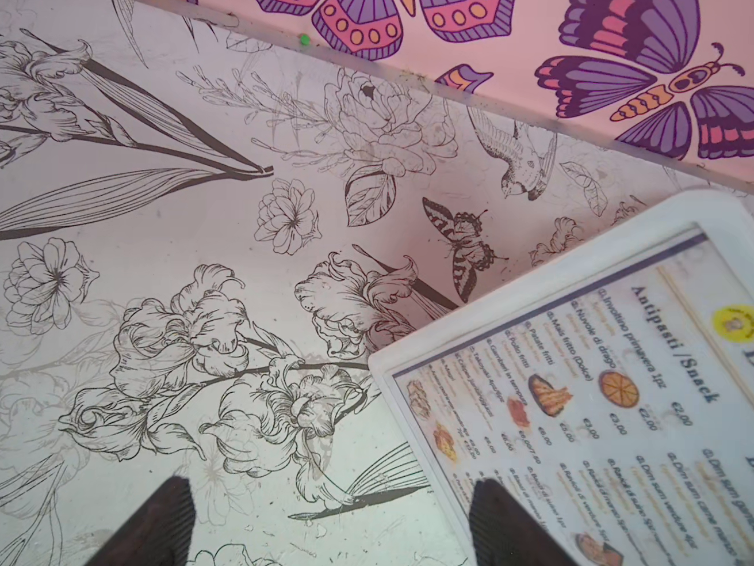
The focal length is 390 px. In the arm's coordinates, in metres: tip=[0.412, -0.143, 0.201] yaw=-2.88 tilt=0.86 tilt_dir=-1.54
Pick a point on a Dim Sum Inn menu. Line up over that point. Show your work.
Dim Sum Inn menu: pixel (631, 406)
Spot straight below the gripper: (264, 460)
Offset right in the picture ≈ 0.142 m
Offset up in the picture ≈ 0.025 m
Picture right, in the arm's axes = (cos(yaw), sin(yaw)) = (cos(-2.88), sin(-2.88)) = (-0.966, -0.259)
Picture up, in the arm's axes = (-sin(yaw), cos(yaw)) = (0.259, -0.966)
Move = offset right * picture right + offset up * picture up = 0.142 * (-0.966, -0.259) + 0.025 * (0.259, -0.966) = (-0.131, -0.061) m
Target = tip + move = (0.412, -0.143) + (-0.131, -0.061) = (0.281, -0.204) m
Length of the move = sqrt((-0.131)^2 + (-0.061)^2) = 0.145 m
Lined up to begin with (within 0.02 m)? 0.145 >= 0.02, so no
